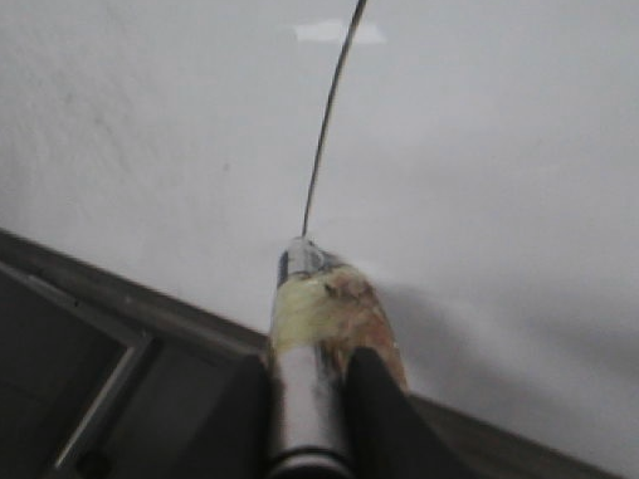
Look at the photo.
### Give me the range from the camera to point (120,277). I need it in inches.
12 inches

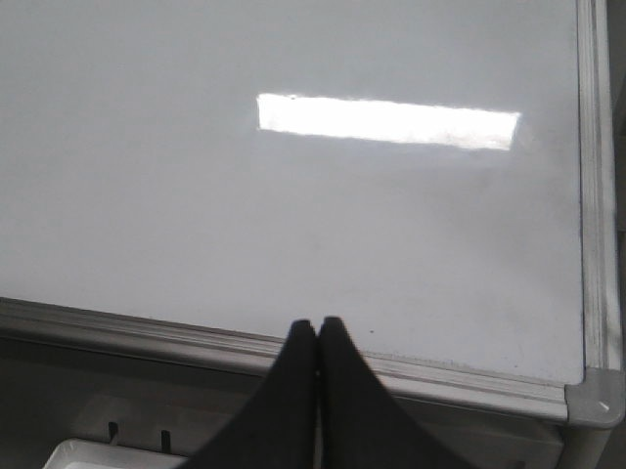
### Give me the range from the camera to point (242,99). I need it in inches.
13 inches

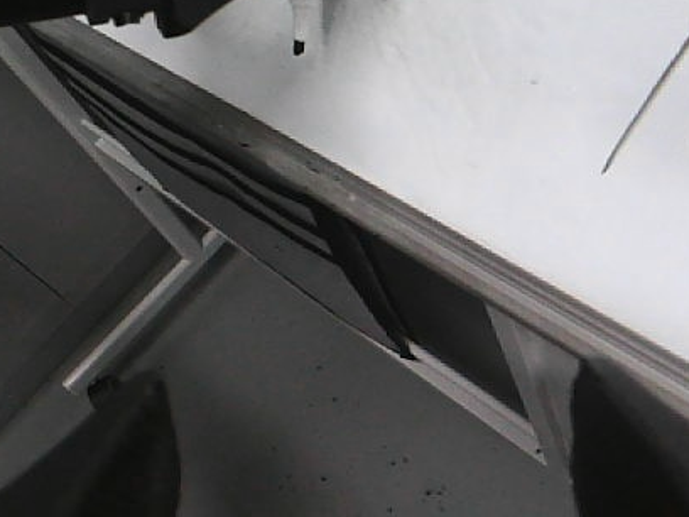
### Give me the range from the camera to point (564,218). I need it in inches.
12 inches

